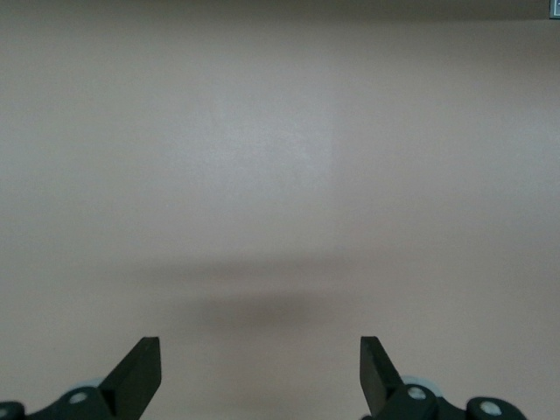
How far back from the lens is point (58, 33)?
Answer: Roughly 526 mm.
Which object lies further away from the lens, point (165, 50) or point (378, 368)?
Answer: That's point (165, 50).
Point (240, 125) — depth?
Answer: Estimated at 555 mm.
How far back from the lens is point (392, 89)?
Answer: It's roughly 573 mm from the lens.
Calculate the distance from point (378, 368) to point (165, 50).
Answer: About 572 mm, straight-line.
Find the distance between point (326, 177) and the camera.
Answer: Its depth is about 571 mm.
